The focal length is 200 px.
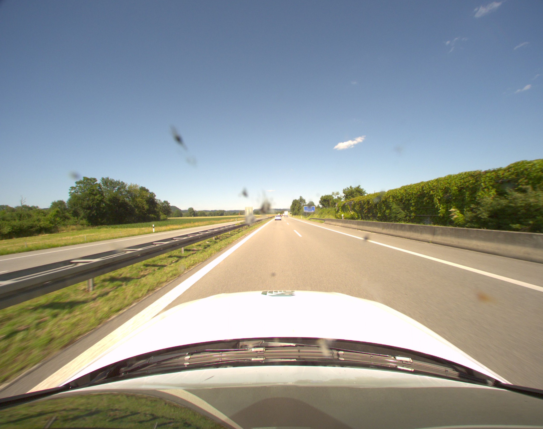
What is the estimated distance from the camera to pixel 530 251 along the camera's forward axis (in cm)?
646

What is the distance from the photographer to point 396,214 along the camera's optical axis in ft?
52.6

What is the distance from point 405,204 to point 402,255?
10.1 m

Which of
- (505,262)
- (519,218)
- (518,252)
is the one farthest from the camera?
(519,218)

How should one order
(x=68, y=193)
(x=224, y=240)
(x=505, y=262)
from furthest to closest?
(x=68, y=193), (x=224, y=240), (x=505, y=262)

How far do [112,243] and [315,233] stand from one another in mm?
14877

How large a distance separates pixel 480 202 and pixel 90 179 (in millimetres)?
90567

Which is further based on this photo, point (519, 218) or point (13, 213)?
point (13, 213)

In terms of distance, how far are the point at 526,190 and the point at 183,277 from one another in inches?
455

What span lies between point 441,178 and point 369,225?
699 centimetres

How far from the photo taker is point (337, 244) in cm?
1009

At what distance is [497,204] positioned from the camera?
331 inches

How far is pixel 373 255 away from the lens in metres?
7.30

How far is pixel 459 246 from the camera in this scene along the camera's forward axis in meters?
8.86

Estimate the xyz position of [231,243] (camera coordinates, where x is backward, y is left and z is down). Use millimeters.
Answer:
(-11248, 2421, 1632)

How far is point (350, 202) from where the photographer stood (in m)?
28.0

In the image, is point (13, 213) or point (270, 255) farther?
point (13, 213)

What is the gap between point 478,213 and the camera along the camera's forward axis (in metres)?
9.17

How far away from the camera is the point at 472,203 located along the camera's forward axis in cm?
1029

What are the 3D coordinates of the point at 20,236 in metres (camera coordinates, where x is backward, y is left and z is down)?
(-37.92, 47.63, 4.31)

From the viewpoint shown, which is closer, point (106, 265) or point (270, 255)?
point (106, 265)

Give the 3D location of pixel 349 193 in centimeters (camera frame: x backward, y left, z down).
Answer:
(-4212, -1545, -417)

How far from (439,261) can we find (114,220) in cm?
9410
